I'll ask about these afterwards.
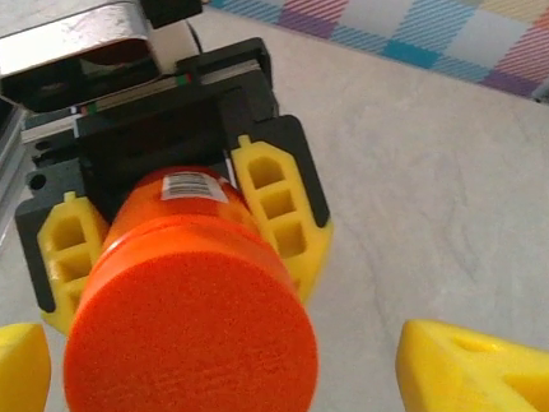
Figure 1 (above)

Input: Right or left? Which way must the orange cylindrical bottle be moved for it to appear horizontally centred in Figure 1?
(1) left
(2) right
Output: (2)
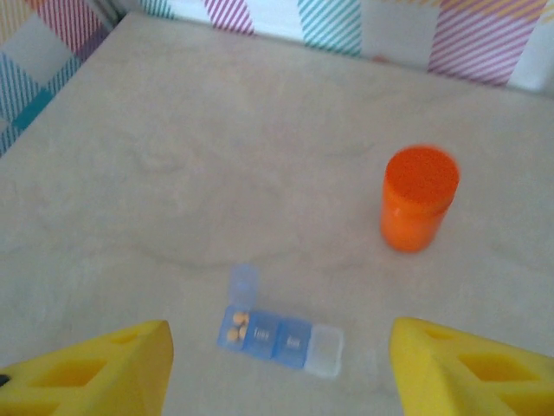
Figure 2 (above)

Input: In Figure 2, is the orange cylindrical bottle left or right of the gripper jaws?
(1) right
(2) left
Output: (1)
